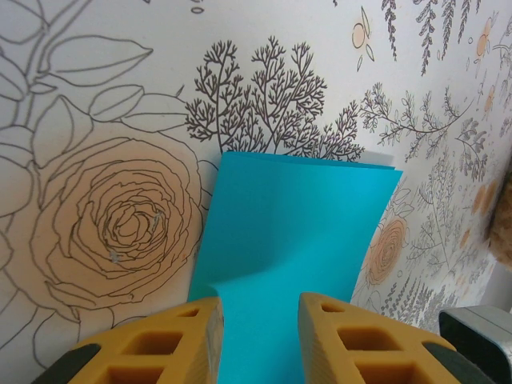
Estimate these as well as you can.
Input: Is the paper @ (296,217) to your left, gripper-wise?
1) No 2) Yes
Output: 1)
Input: how far ahead along the gripper direction is the paper @ (296,217)
Give it in cm.
Output: 1.8 centimeters.
Input: In the tool frame, where vertically is the paper @ (296,217) compared with the gripper's line of pointing?
1) down by 2.2 centimeters 2) up by 2.2 centimeters
Output: 2)
